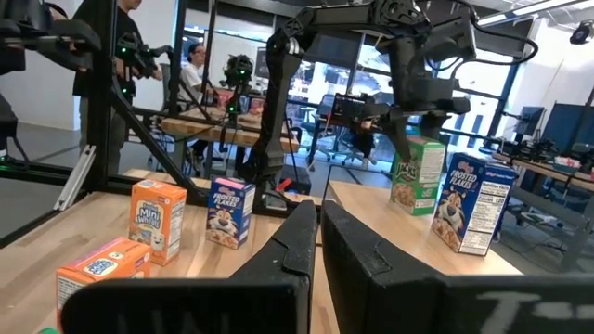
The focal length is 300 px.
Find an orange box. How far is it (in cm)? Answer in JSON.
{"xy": [158, 204], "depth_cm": 46.6}
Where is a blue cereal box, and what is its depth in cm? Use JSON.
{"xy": [479, 180], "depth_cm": 36.9}
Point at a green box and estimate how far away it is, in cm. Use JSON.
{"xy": [418, 173], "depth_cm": 50.7}
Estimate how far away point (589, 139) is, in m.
3.31
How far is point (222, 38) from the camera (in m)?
4.34
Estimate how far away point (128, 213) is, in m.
0.63
